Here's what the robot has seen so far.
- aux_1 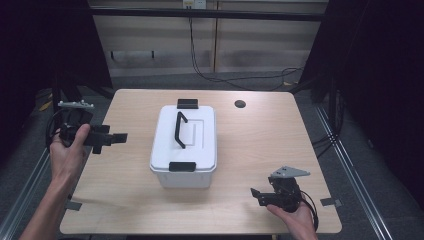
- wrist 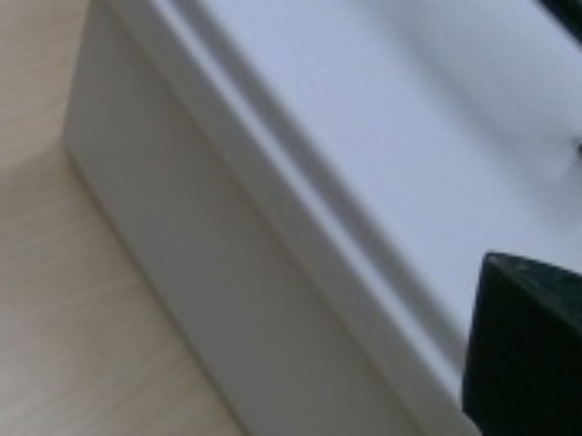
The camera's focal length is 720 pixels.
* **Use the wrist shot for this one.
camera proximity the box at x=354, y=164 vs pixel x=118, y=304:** the box at x=354, y=164
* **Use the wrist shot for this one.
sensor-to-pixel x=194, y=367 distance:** 31 cm
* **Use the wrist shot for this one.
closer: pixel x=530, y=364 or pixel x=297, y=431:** pixel x=530, y=364
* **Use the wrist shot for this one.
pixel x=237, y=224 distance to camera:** 24 cm
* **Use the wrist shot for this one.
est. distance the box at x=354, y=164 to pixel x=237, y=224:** 5 cm
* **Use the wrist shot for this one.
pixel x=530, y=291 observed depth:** 9 cm
